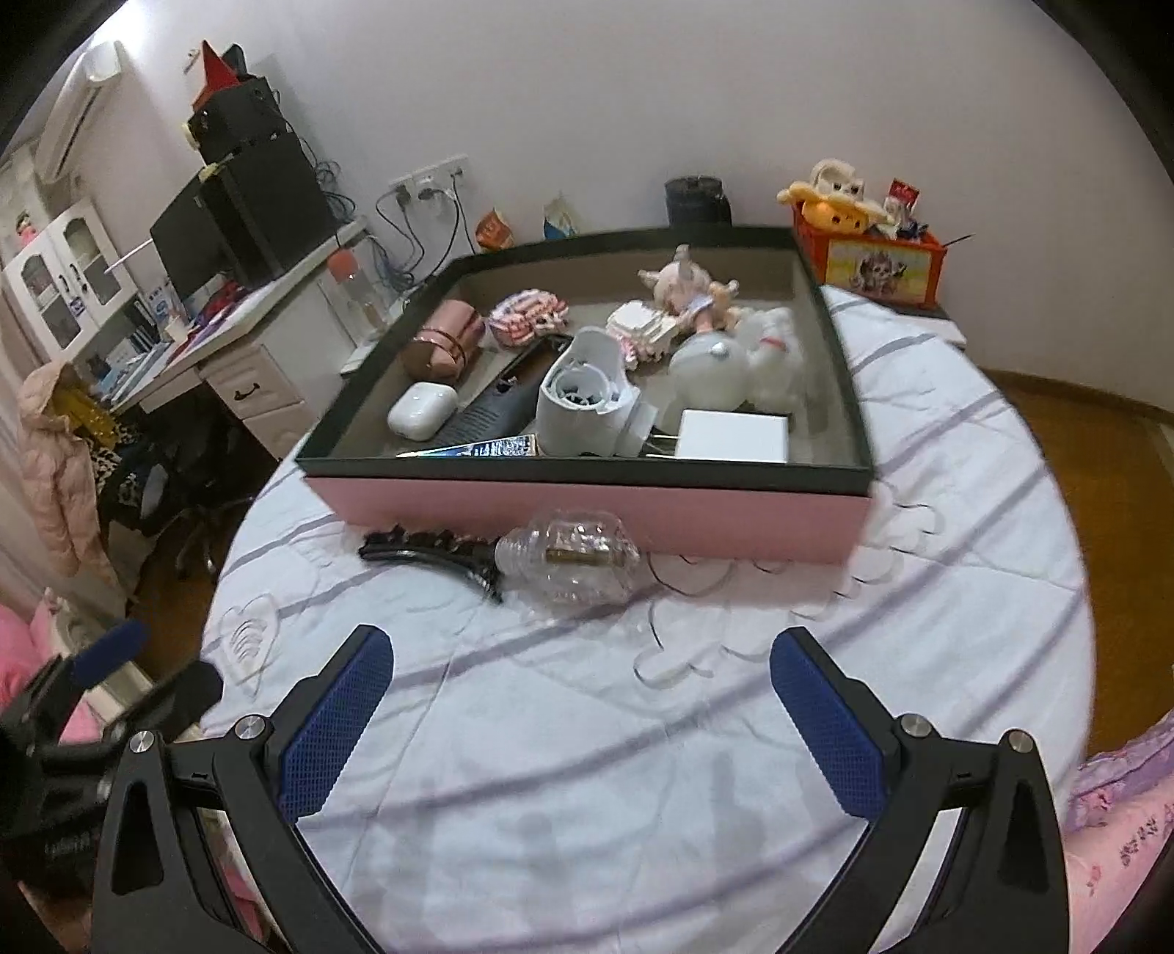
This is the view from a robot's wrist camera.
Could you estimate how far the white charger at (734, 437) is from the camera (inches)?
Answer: It's roughly 7.6 in from the lens.
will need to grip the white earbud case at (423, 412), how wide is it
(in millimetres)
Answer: roughly 43 mm
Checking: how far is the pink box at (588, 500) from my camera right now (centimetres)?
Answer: Around 17.6 cm.
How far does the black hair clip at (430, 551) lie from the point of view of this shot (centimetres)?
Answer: It's 21.7 cm away.
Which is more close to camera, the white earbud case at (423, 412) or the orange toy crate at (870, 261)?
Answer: The white earbud case is closest.
